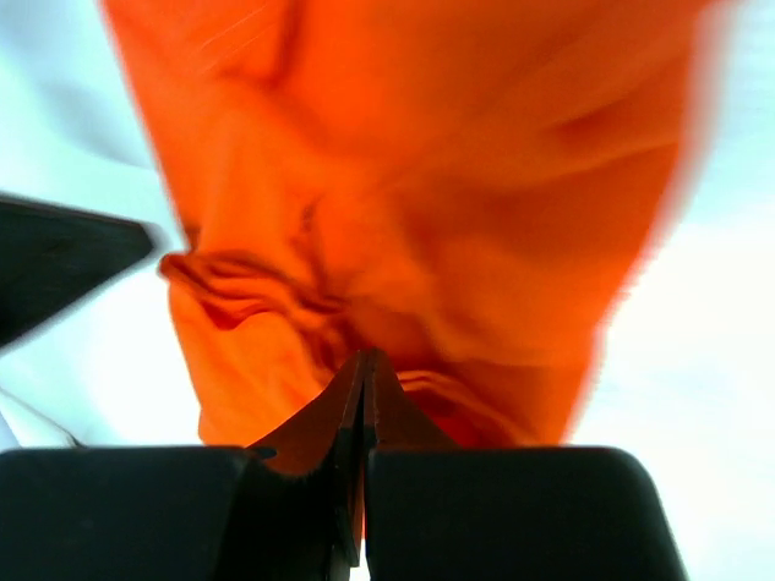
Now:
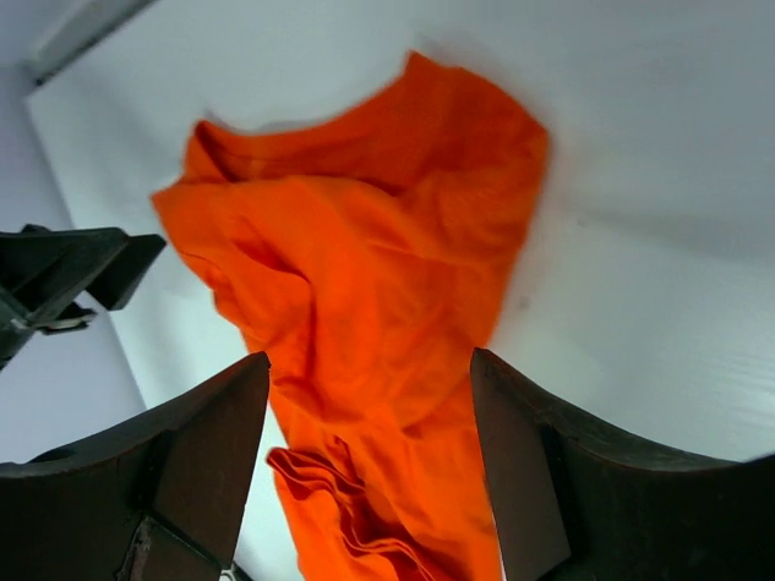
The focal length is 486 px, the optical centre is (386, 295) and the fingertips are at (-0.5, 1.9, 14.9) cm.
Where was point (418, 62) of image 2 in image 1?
out of view
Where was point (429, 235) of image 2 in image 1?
out of view
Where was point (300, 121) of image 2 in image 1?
out of view
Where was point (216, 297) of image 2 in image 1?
out of view
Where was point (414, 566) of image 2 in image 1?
[450, 410]
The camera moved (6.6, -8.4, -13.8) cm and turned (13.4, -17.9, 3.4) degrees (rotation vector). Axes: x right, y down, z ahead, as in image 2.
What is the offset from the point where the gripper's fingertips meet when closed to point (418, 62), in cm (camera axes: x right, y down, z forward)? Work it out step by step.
In image 1: out of view, so can't triangulate
Estimated depth ≈ 18.9 cm
Right of the camera = (x - centre x) × depth / focal length = (418 - 386) × 18.9 / 486 = 1.2 cm
Down from the camera = (y - centre y) × depth / focal length = (62 - 295) × 18.9 / 486 = -9.1 cm
From the fingertips = (right, down, depth) - fingertips = (1.2, -9.1, 18.9) - (-0.5, 1.9, 14.9) = (1.7, -11.0, 4.0) cm
Would closing now pinch that exact spot? no
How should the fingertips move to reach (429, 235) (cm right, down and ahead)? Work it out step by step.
In image 1: out of view, so can't triangulate
Estimated depth ≈ 18.1 cm
Right of the camera = (x - centre x) × depth / focal length = (429 - 386) × 18.1 / 486 = 1.6 cm
Down from the camera = (y - centre y) × depth / focal length = (235 - 295) × 18.1 / 486 = -2.2 cm
From the fingertips = (right, down, depth) - fingertips = (1.6, -2.2, 18.1) - (-0.5, 1.9, 14.9) = (2.1, -4.1, 3.2) cm
Would closing now pinch that exact spot? no
